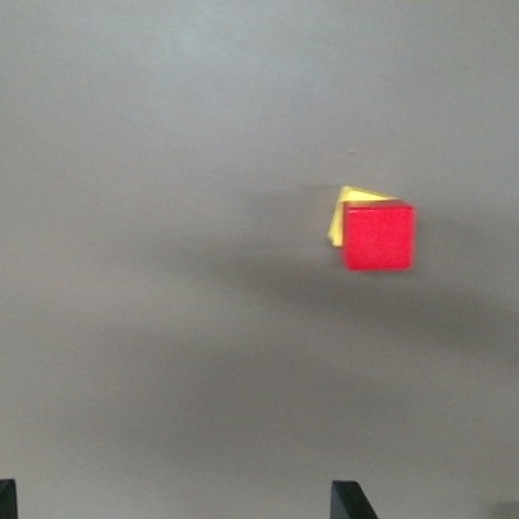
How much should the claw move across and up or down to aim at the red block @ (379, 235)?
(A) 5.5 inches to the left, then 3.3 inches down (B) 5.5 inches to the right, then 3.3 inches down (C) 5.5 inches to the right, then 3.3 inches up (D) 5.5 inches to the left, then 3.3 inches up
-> C
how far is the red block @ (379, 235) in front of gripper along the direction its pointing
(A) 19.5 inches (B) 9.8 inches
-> B
